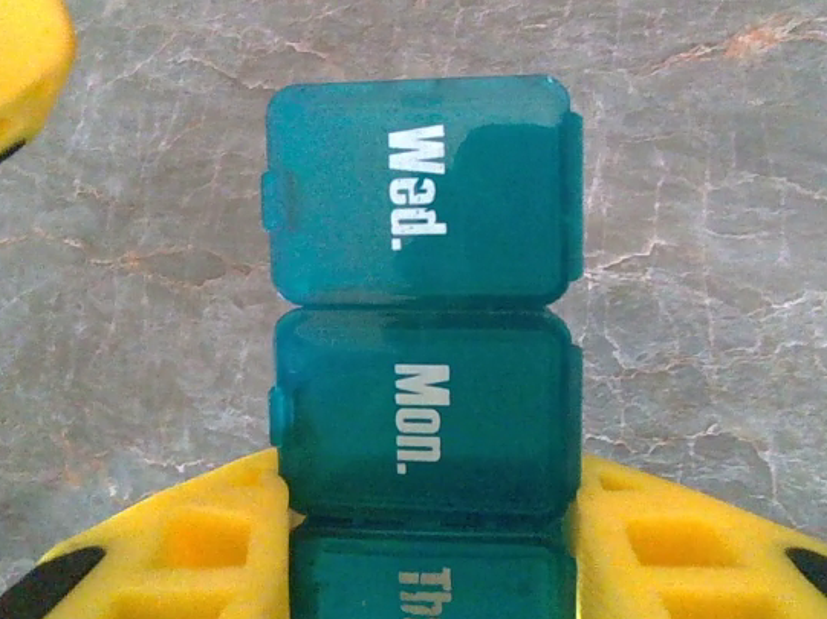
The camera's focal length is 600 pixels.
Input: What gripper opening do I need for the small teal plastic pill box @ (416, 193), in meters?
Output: About 0.028 meters, judging by the image.
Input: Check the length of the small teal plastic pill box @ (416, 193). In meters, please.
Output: I'd guess 0.040 meters.
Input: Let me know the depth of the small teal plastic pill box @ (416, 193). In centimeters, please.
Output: Depth: 7.4 centimeters.
